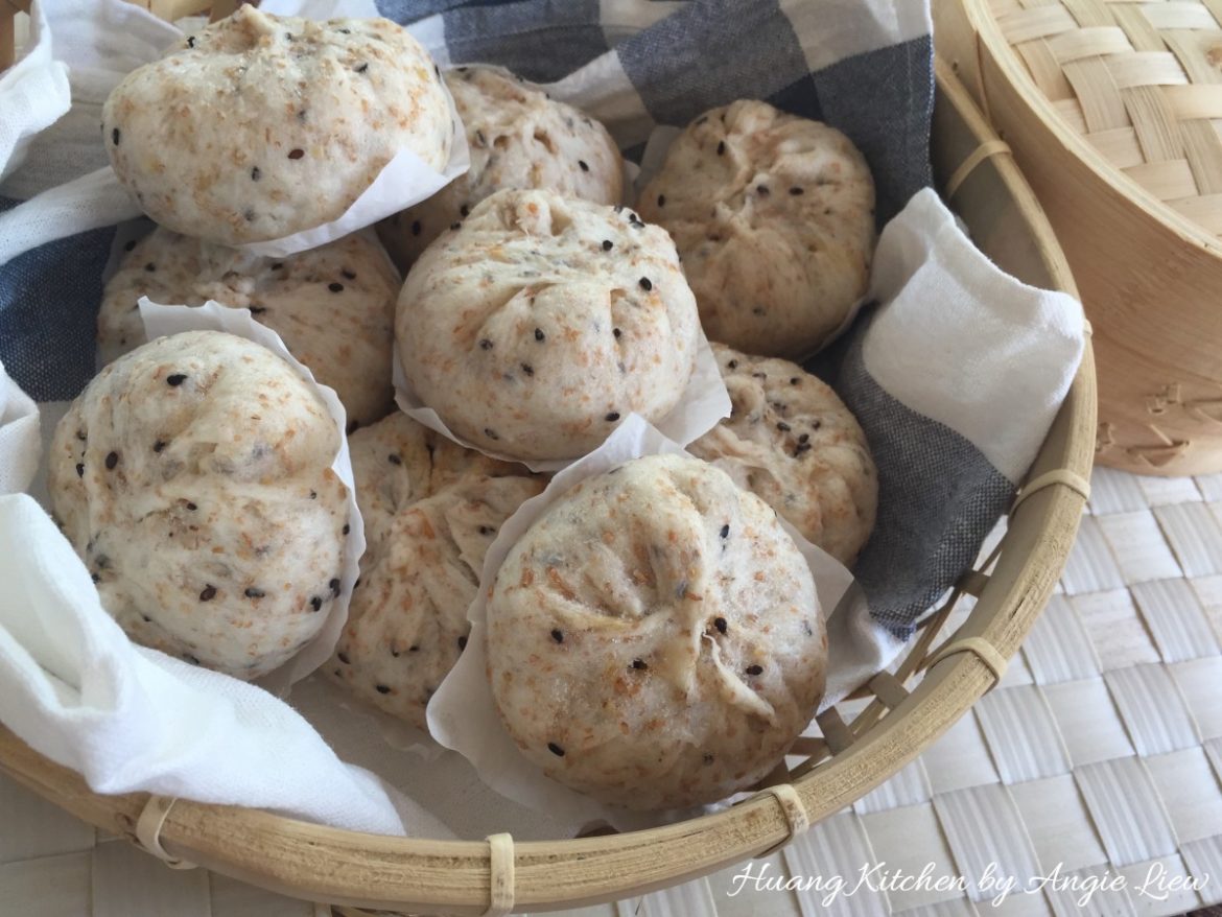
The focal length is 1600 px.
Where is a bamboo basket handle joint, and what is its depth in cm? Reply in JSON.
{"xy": [155, 830], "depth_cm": 30.2}
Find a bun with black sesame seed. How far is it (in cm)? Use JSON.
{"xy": [656, 636], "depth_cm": 33.7}
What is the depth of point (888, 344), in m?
0.42
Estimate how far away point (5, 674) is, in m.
0.30
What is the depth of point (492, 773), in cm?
36.6
